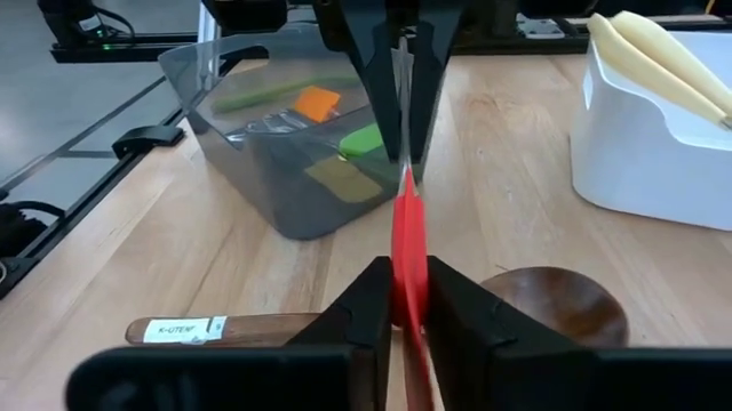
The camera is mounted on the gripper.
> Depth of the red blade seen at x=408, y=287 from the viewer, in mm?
87
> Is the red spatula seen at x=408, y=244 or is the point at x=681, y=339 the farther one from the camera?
point at x=681, y=339
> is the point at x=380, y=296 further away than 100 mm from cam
No.
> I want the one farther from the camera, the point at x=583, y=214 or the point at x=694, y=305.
point at x=583, y=214
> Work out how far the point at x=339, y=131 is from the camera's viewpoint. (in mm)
205
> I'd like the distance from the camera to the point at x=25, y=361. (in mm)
179
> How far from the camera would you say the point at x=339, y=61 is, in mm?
338
